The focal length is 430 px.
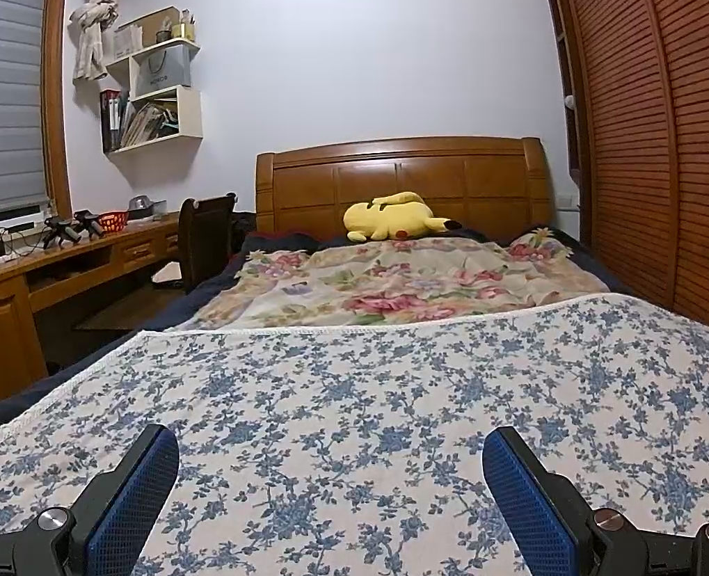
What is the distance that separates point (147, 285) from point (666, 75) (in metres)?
2.14

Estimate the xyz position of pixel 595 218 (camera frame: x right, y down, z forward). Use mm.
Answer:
(973, -291, 1525)

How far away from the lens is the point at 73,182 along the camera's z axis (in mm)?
1834

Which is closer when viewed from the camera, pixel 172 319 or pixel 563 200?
pixel 172 319

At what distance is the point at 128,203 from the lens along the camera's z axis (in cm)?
225.3

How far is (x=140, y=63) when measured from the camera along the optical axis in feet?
6.36

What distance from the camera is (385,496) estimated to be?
0.40 m

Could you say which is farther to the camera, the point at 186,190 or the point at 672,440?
the point at 186,190

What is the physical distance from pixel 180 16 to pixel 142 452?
8.527 ft

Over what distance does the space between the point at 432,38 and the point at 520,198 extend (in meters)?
0.92

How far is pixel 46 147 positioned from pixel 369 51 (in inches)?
66.08

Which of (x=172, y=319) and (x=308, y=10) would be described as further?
(x=308, y=10)

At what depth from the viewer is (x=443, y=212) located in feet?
6.40

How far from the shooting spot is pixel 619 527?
6.9 centimetres

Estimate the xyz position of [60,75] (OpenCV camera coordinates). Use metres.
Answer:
(-1.462, -1.116, 1.605)

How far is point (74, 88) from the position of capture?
1740 mm

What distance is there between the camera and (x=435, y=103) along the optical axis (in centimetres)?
196.0
